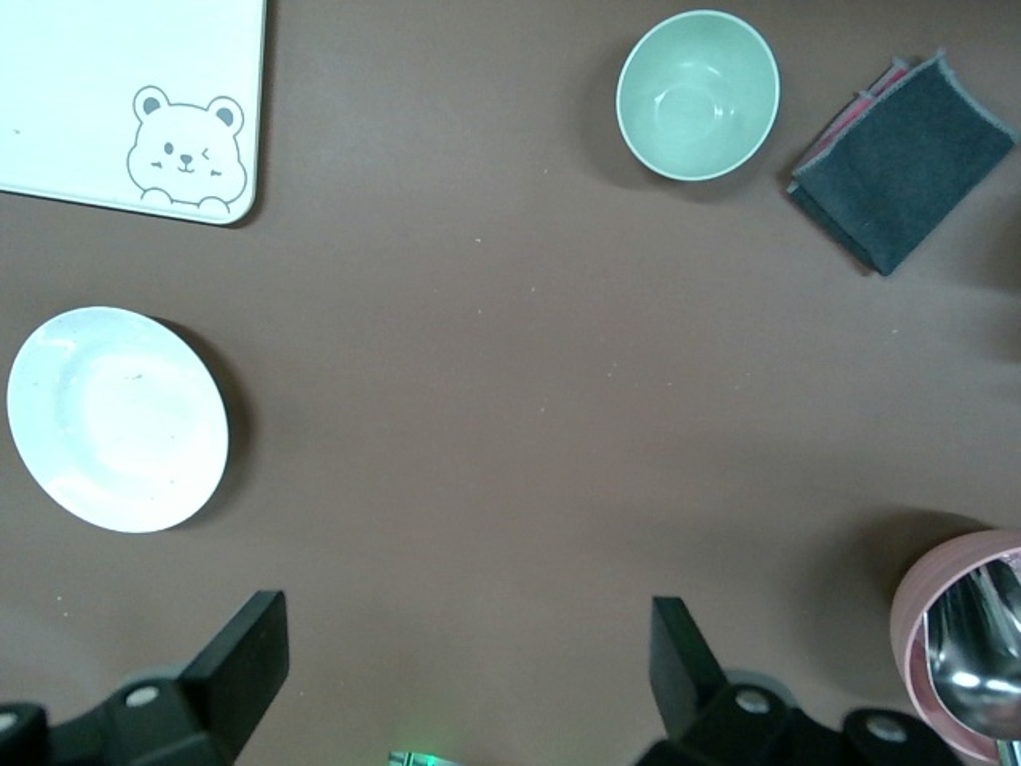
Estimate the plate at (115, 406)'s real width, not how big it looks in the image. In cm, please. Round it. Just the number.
23

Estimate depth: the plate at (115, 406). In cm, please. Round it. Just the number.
61

